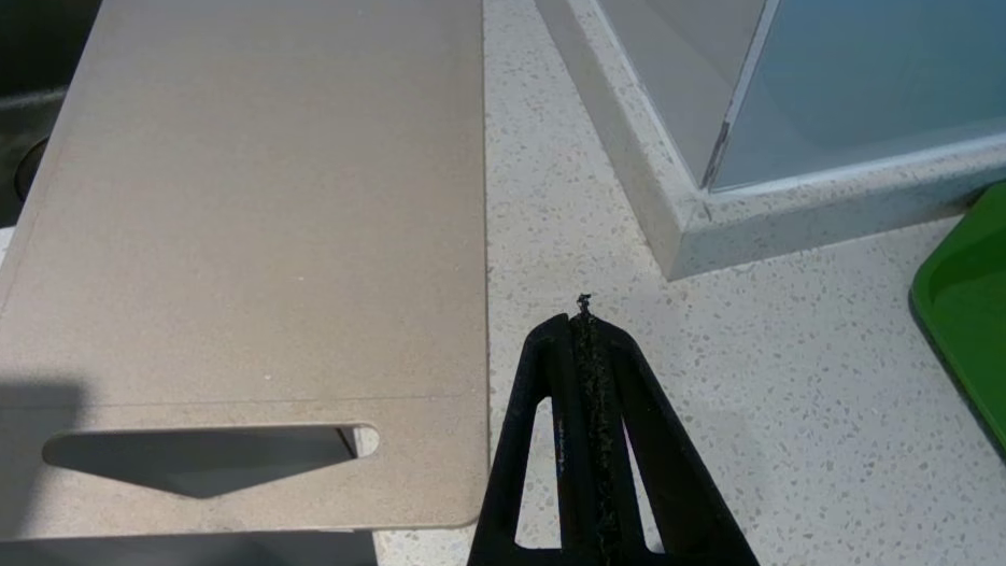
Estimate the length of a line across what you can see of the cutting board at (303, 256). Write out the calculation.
Real span ≈ 25.6 cm
Endpoints: (3, 262), (484, 254)
Span in the image = √((484 − 3)² + (262 − 254)²) = 481 px
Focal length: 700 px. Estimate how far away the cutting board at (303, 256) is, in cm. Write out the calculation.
Depth = focal length × real span ÷ span in the image = 700 × 25.6 ÷ 481 = 37.3 cm
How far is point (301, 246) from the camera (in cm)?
36.8
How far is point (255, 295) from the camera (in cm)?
35.4
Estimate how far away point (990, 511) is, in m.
0.297
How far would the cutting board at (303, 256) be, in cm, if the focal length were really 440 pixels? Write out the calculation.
Depth = focal length × real span ÷ span in the image = 440 × 25.6 ÷ 481 = 23.4 cm
